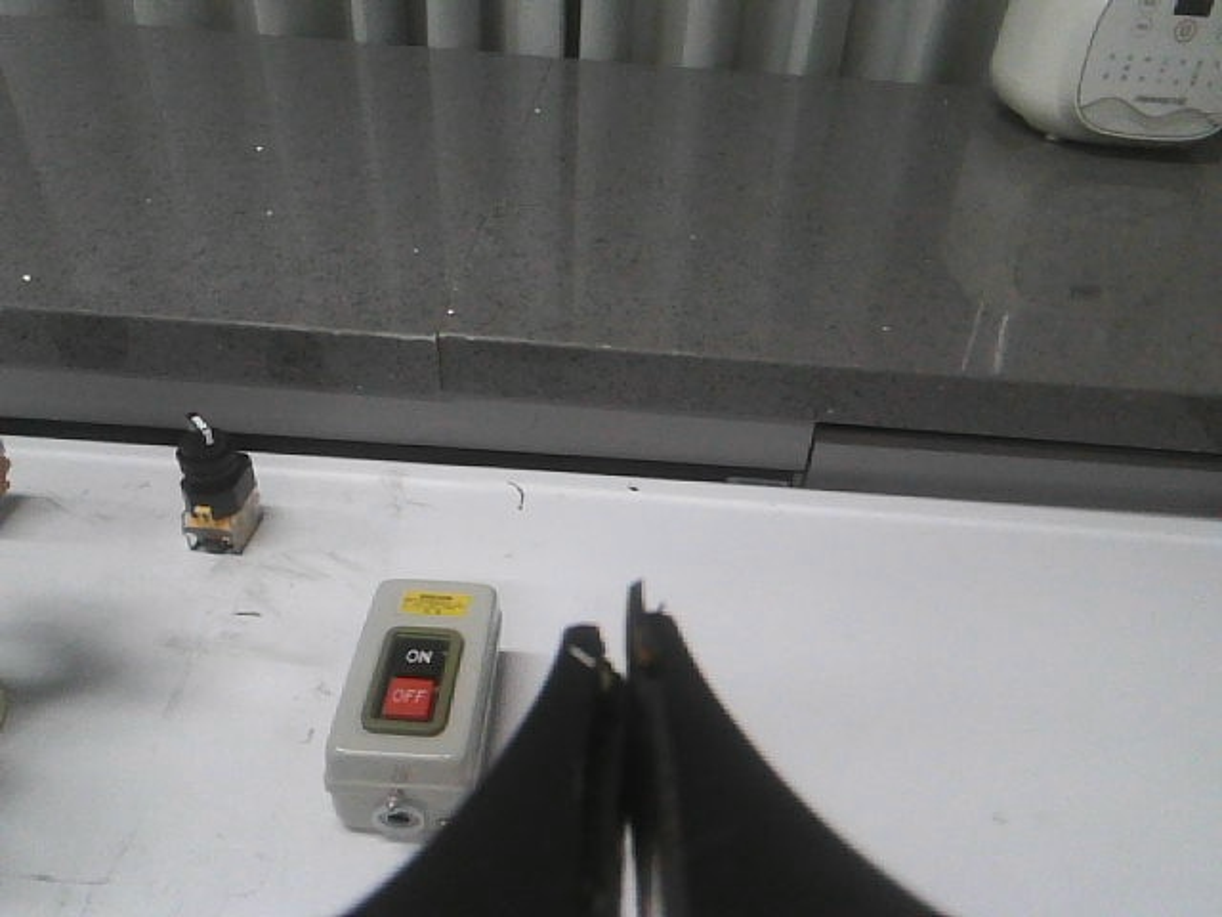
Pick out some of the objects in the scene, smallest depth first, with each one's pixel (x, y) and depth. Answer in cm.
1. gray switch box: [407, 740], 36.2 cm
2. white rice cooker: [1108, 71], 79.3 cm

